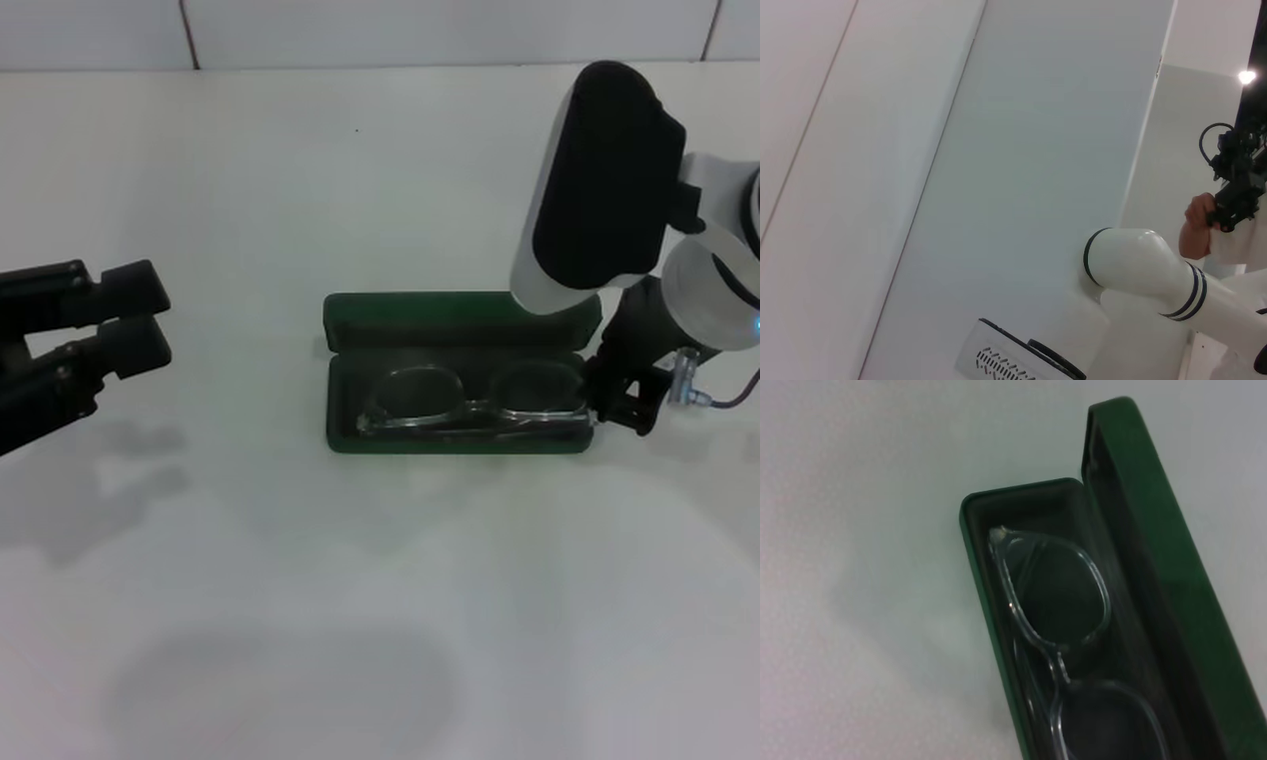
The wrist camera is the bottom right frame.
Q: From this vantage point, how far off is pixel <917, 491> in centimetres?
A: 24.8 cm from the camera.
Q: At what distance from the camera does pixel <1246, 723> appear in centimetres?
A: 16.0 cm from the camera.
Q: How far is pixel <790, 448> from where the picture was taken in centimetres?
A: That's 24.1 cm.
